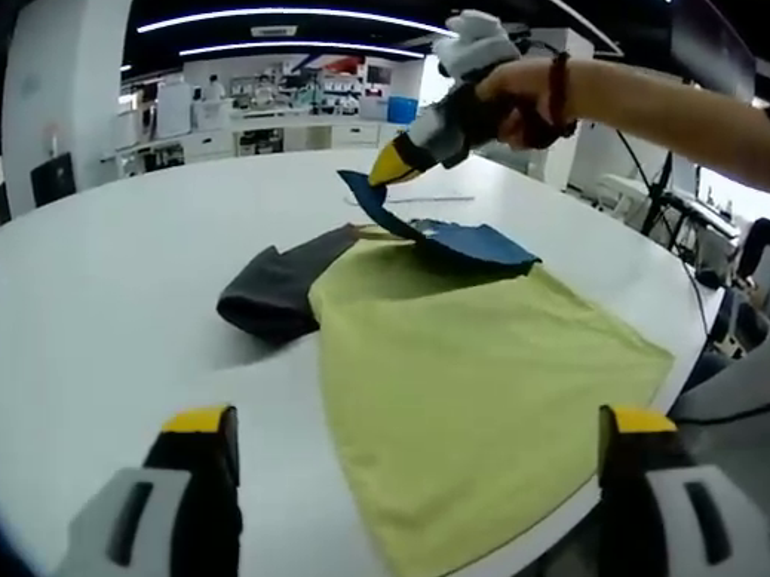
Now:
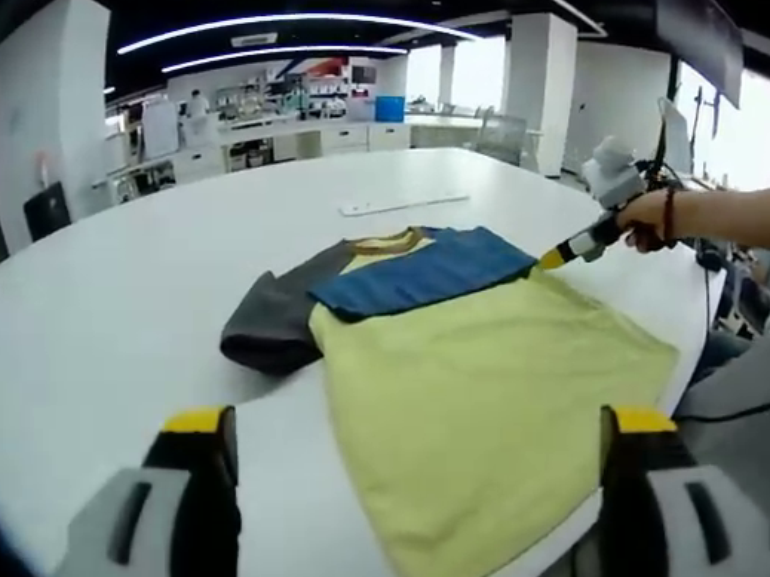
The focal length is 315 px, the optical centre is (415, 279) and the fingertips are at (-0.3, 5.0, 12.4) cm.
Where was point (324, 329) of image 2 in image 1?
[322, 302]
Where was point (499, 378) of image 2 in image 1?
[493, 367]
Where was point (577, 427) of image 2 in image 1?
[569, 421]
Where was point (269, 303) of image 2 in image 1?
[269, 273]
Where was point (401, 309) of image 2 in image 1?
[400, 292]
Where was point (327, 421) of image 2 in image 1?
[319, 392]
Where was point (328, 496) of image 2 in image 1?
[314, 466]
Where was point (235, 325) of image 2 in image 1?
[234, 288]
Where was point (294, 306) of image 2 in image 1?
[294, 279]
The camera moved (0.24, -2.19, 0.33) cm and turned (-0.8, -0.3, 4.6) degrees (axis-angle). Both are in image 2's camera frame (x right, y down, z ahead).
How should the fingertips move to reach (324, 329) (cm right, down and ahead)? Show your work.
Match in image 1: (322, 302)
Lens distortion: small
Without the rotation = (322, 302) rotated by (0.8, 0.3, -4.6) degrees = (326, 305)
Shift in y = 305 - 329 = -24 px
Pixels from centre = 305 - 279 = 26 px
Depth = (focal length * move down - pixels from centre * move ahead) / shift = (315 * (-2.19) - 26 * 0.33) / (-24) = (-689.85 - 8.58) / (-24) = -698.43 / (-24) = 29.1 cm
Right of the camera ≈ -8.7 cm
Down from the camera ≈ 4.7 cm
Offset = (right, down, depth) - fingertips = (-8.7, 4.7, 29.1) - (-0.3, 5.0, 12.4) = (-8.4, -0.3, 16.7) cm
If I closed now, would that point be between the fingertips? no
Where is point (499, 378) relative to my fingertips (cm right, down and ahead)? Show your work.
Match in image 1: (493, 367)
Lens distortion: too large to triangulate
Depth by eye ≈ 27.1 cm
Right of the camera ≈ 7.7 cm
Down from the camera ≈ 9.1 cm
Offset = (right, down, depth) - fingertips = (7.7, 9.1, 27.1) - (-0.3, 5.0, 12.4) = (8.0, 4.1, 14.7) cm
If I closed now, would that point be between the fingertips? no
